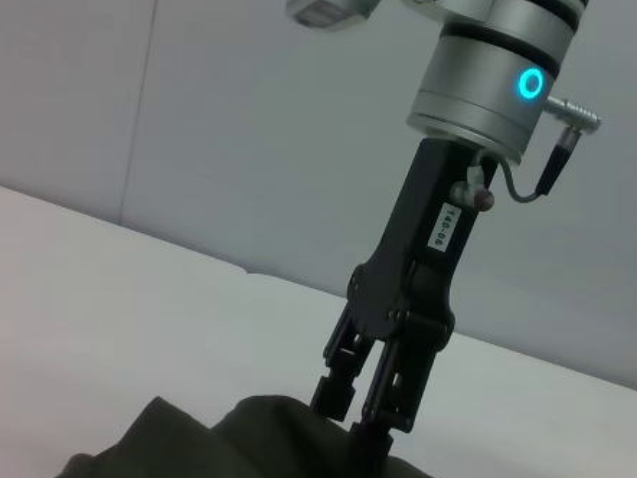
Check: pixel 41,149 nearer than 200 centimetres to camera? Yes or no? Yes
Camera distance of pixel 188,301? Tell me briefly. About 83.3 centimetres.
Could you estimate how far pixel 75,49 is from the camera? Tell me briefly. Around 107.2 centimetres.
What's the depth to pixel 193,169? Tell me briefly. Close to 102.7 centimetres.
